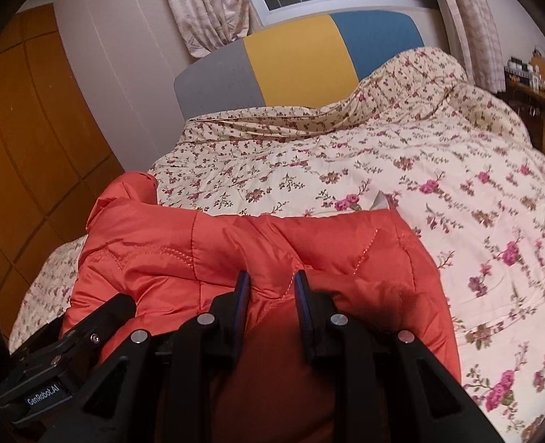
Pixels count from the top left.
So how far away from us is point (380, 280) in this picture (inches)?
4.0 inches
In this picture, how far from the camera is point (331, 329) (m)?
0.071 meters
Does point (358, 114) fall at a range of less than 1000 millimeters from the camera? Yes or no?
yes
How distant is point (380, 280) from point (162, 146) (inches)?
62.6 inches
